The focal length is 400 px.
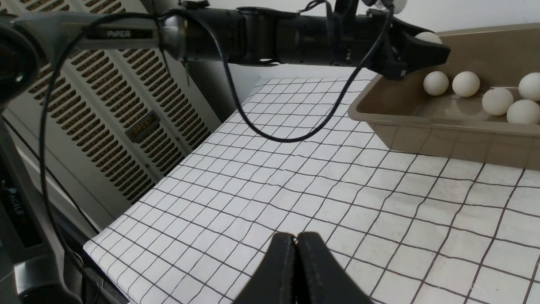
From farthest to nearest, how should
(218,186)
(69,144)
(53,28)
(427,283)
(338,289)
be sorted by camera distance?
(69,144), (218,186), (427,283), (53,28), (338,289)

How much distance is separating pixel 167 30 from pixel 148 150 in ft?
2.85

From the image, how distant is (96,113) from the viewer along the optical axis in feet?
3.78

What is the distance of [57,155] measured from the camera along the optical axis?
109.8 centimetres

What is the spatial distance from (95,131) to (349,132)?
0.76 m

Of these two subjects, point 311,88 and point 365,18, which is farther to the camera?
point 311,88

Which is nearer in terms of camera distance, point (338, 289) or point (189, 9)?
point (338, 289)

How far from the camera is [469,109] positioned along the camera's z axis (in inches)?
25.31

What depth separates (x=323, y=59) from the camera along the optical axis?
1.540 feet

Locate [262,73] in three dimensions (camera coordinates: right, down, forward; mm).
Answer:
(-20, -230, 1175)

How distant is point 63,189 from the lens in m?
1.11

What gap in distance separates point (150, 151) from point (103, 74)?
0.848 ft

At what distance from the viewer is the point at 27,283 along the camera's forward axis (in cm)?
43.1

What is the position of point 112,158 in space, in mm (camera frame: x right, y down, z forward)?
(-461, 18, 1194)

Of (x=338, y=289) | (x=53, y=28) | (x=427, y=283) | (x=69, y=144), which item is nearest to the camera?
(x=338, y=289)

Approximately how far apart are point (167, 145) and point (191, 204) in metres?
0.50

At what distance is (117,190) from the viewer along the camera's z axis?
3.989ft

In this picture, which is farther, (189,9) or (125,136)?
(125,136)

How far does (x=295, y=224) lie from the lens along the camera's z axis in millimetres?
627

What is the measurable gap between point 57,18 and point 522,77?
63.7cm

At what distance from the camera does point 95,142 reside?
3.809 feet

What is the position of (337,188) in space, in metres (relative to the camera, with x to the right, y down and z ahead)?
(0.110, 0.059, 0.647)

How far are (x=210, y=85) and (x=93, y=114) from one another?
0.42 m
